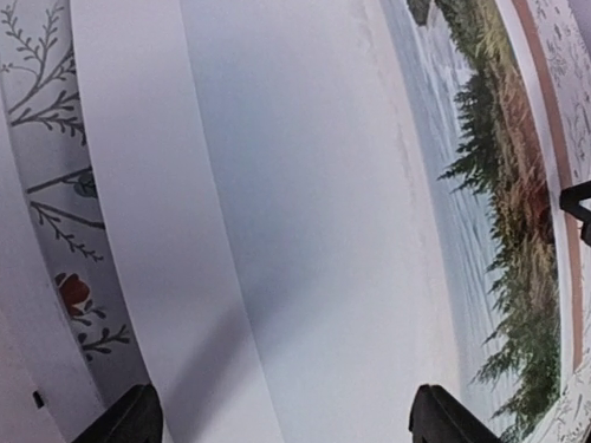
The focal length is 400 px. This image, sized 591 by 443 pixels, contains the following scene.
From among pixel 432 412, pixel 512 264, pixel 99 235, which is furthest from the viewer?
pixel 512 264

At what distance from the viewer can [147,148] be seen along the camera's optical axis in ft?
0.369

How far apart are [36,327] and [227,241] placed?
0.064 m

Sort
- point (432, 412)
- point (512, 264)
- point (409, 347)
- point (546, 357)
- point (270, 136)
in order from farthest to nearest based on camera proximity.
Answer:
point (546, 357) → point (512, 264) → point (409, 347) → point (270, 136) → point (432, 412)

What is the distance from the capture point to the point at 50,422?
0.301 feet

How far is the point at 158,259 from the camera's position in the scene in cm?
11.3

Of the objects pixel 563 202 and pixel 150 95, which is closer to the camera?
pixel 150 95

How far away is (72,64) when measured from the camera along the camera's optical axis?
101mm

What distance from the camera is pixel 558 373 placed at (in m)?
0.254

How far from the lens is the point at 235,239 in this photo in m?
0.126

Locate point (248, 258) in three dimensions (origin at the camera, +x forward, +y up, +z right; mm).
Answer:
(128, -12, -15)

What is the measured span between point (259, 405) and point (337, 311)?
0.144ft

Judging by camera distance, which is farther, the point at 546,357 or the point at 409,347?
the point at 546,357

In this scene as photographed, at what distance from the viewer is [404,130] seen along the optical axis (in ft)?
0.552

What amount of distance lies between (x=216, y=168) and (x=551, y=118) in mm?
269

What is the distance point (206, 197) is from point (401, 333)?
9.8cm

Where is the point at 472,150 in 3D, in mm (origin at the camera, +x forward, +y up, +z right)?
(195, 36, 92)

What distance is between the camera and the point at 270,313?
0.428ft

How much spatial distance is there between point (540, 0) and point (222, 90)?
0.346m

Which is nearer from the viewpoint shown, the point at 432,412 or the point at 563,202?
the point at 432,412

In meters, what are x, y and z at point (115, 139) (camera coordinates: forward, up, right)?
(0.108, 0.023, -0.052)

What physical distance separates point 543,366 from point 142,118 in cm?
28.8

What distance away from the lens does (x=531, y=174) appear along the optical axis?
0.756ft
